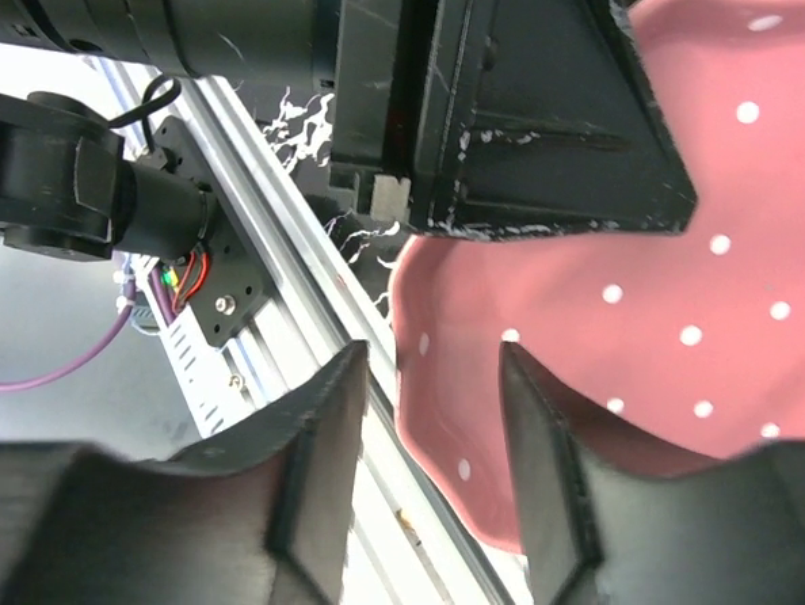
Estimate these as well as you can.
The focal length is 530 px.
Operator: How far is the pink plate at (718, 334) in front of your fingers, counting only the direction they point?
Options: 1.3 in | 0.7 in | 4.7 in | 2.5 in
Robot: 0.7 in
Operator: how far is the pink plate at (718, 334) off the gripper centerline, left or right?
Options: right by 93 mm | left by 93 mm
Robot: right by 93 mm
